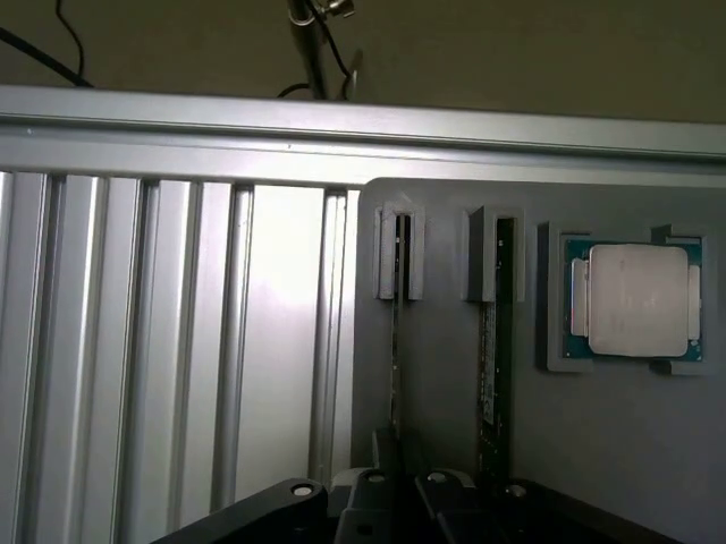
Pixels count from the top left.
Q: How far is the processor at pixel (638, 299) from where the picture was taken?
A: approx. 163 mm
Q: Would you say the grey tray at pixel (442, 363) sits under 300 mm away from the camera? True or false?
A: true
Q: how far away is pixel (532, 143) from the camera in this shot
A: approx. 190 mm
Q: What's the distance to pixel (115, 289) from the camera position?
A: approx. 190 mm
